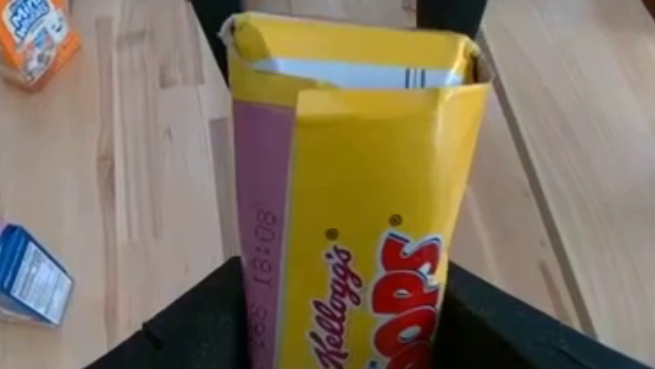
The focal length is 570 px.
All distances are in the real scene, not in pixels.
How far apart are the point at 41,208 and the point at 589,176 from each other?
1.404 ft

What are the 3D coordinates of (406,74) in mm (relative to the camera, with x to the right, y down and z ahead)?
(10, -15, 78)

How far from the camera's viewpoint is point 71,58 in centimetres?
54.6

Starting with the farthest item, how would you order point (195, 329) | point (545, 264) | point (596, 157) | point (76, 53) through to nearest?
1. point (76, 53)
2. point (545, 264)
3. point (596, 157)
4. point (195, 329)

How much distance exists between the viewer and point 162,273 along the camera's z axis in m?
0.466

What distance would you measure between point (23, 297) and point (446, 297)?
361 millimetres

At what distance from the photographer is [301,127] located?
7.5 cm

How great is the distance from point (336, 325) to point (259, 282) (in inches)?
0.51

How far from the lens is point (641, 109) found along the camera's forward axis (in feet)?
1.313

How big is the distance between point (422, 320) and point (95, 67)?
0.538 meters

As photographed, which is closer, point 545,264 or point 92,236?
point 92,236

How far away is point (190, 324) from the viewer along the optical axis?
75mm

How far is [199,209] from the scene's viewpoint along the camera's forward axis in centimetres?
49.4

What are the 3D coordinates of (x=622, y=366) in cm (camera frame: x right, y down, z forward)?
(3.3, 2.0, 6.6)

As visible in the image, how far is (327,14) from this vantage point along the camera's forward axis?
601mm

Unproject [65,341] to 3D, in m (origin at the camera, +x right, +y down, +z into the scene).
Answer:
(-0.206, 0.124, 0.434)

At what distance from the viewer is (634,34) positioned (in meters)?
0.430

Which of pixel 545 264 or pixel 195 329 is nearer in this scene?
pixel 195 329

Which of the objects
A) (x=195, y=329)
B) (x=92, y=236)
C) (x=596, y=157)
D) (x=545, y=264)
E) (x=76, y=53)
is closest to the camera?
(x=195, y=329)

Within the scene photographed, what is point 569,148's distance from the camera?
38.2 centimetres

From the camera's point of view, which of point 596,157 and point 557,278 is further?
point 557,278

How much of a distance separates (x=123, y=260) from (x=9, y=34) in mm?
213

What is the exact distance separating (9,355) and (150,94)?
260mm
